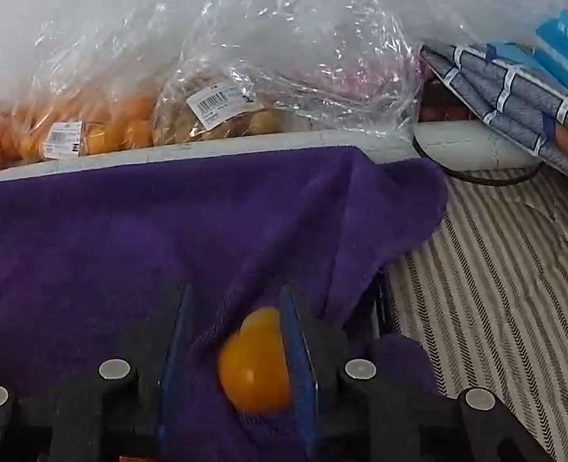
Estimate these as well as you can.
From the camera's viewpoint, the farther of the spot at (503, 164) and the spot at (437, 432) is the spot at (503, 164).
The camera is separated from the spot at (402, 261) by 22 centimetres.
The distance from the spot at (444, 172) to the spot at (366, 155) is 6 centimetres.
Of the spot at (366, 155) and the spot at (477, 414), the one nearer the lens is the spot at (477, 414).
The distance between the lens and the spot at (444, 172) is 25 centimetres.
The range from the camera to the spot at (275, 431) is 15 centimetres.
In the real scene, the spot at (275, 431) and the spot at (503, 164) are separated by 22 centimetres, point to point.
